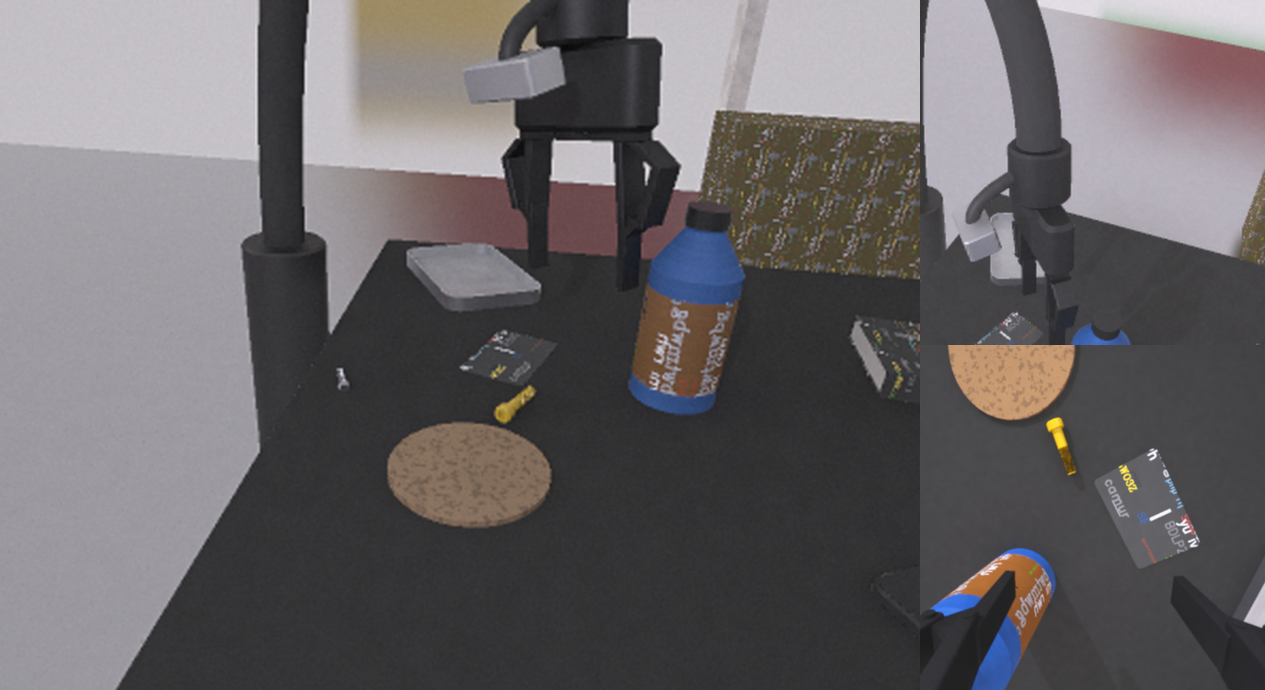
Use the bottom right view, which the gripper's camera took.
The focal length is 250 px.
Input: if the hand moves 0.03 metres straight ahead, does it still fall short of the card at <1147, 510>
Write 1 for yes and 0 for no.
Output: 1
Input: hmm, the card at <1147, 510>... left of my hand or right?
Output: right
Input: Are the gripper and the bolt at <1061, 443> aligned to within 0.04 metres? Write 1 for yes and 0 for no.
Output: 0
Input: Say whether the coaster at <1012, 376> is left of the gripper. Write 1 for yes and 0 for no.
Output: 1
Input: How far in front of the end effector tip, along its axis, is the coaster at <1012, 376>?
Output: 0.080 metres
